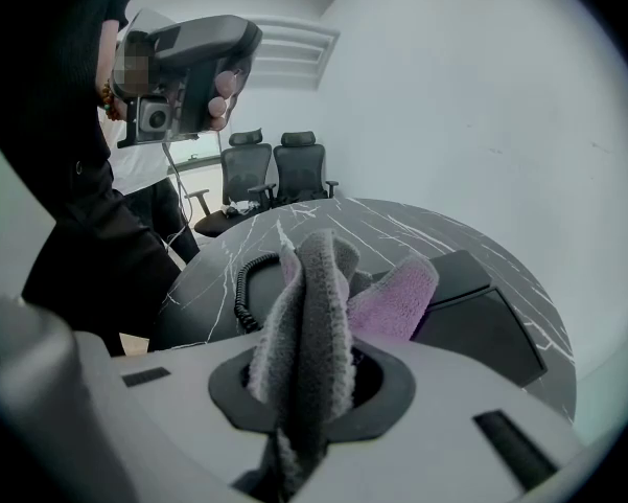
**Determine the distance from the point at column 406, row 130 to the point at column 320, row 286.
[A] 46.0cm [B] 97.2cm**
B

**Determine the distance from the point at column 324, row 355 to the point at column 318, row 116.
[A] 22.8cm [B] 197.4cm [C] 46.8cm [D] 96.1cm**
B

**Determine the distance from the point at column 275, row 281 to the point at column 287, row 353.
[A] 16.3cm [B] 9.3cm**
A

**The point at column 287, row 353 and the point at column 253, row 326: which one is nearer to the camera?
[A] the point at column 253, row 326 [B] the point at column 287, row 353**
B

